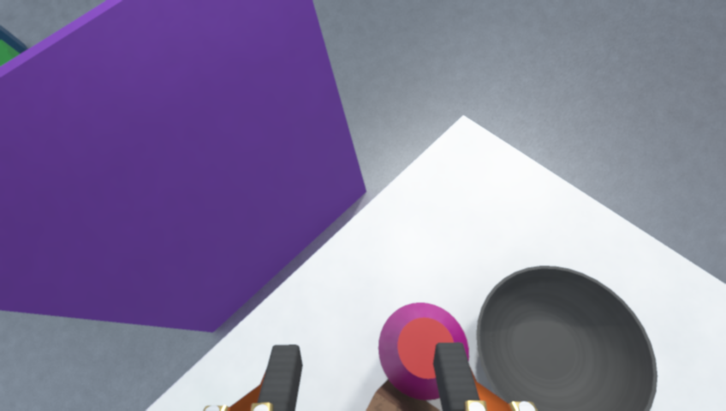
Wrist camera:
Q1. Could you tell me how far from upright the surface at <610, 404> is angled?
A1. about 35°

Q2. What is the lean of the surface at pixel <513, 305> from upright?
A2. about 52°

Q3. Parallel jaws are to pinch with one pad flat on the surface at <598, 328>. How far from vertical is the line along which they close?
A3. about 44°

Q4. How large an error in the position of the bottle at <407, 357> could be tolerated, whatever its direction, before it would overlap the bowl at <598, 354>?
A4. about 2.0 centimeters

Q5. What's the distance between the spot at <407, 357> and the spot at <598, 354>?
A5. about 25.6 centimeters

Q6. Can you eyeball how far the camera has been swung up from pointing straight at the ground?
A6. about 26°

